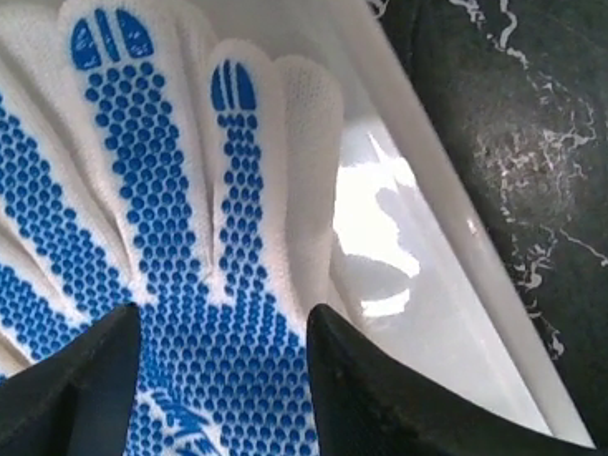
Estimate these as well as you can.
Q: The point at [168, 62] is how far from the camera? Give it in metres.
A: 0.15 m.
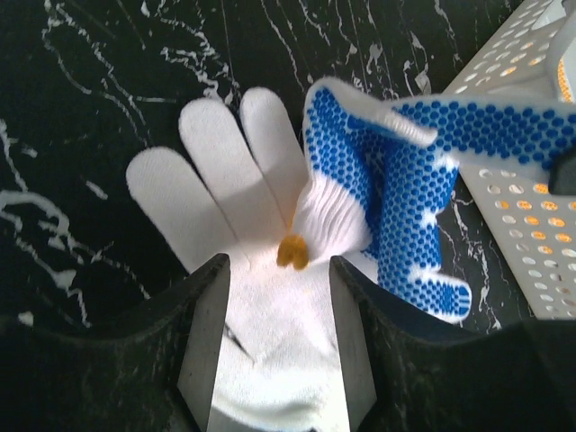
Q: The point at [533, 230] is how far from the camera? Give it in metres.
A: 0.25 m.
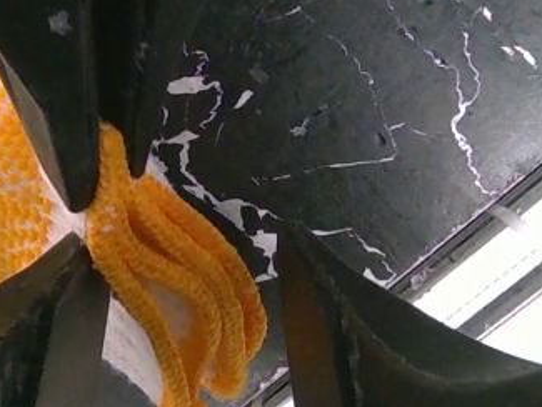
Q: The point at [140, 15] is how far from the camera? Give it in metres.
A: 0.09 m.
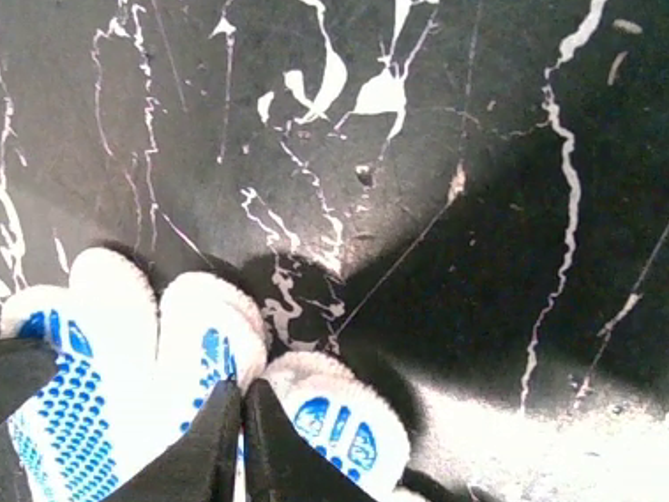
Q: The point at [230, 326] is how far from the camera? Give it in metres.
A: 0.15 m.
